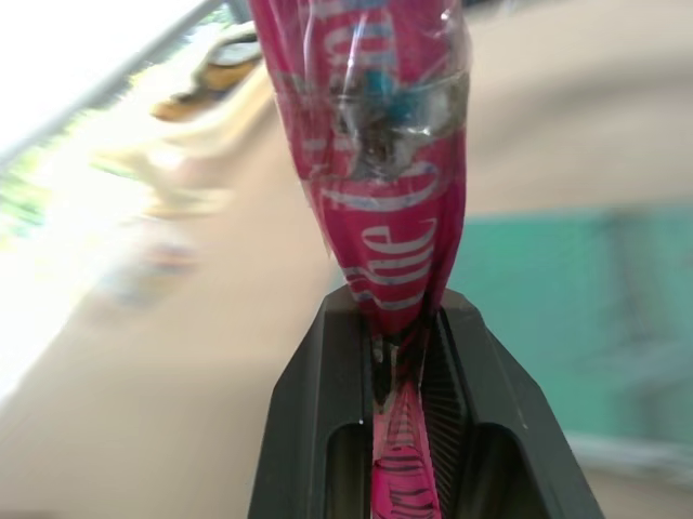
Q: Please tell me whether the spot at x=420, y=313 or the spot at x=63, y=358 is farther from the camera.
A: spot at x=63, y=358
Q: what is distance of the spot at x=433, y=366 to the camera
I need it in centimetres. Round it.
A: 7
Q: Compute the depth of the spot at x=618, y=435 in camera coordinates. I need it in centimetres. Round it.
A: 20
Q: Work out how far the spot at x=353, y=262 is from the camera's viewpoint. I need it in centimetres. Round it.
A: 6
